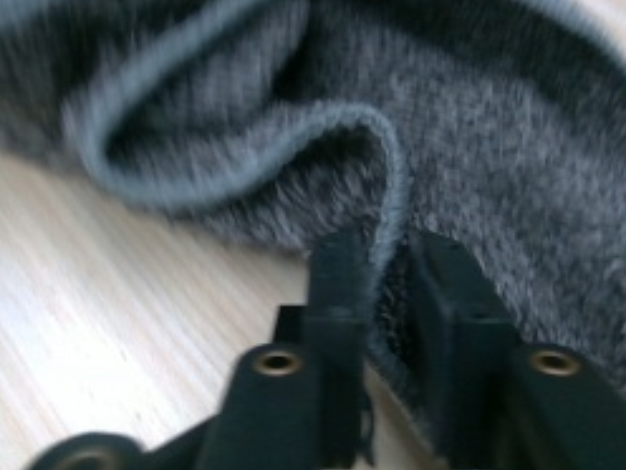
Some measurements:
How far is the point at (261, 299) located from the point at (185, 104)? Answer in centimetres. Around 4.7 centimetres, point to point.
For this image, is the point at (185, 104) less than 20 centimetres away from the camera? yep
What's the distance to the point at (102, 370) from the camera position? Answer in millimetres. Close to 125 millimetres.
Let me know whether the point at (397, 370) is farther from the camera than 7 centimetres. yep
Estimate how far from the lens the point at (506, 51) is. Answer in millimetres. 127 millimetres or so.
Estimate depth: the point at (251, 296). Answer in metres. It's 0.128 metres away.
